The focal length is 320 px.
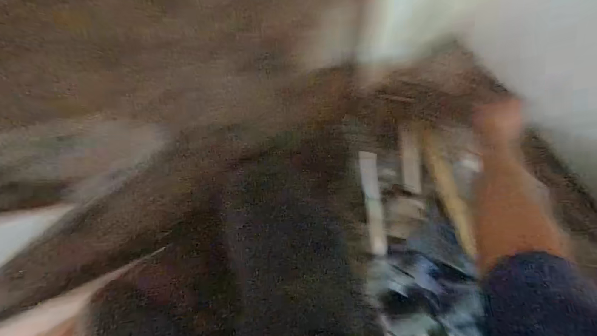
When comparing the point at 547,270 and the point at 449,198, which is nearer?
the point at 547,270

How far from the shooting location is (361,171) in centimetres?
67.8

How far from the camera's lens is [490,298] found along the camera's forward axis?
0.568 metres

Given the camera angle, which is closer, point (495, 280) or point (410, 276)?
point (495, 280)

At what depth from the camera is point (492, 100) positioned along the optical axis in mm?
591

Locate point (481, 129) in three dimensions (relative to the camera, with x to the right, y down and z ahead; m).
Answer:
(0.350, -0.074, 0.610)

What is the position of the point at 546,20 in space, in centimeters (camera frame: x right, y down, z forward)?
(40.6, -24.2, 52.3)

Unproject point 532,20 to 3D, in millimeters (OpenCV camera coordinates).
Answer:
(396, -251, 540)

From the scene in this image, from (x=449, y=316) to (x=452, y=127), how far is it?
1.193 feet

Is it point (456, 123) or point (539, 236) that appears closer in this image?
point (539, 236)

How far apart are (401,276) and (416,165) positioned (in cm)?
22.6

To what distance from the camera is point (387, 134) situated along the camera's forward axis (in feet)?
2.137

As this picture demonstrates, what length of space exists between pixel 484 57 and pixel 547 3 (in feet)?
0.432

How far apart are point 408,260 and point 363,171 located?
20.1 cm

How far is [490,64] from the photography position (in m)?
0.625

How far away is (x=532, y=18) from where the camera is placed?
539 millimetres

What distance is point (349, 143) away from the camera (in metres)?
0.671

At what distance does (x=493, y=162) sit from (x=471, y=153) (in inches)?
1.67

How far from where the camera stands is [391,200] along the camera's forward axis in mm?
664

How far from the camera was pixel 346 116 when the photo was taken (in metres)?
0.659

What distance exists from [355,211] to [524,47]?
429 mm
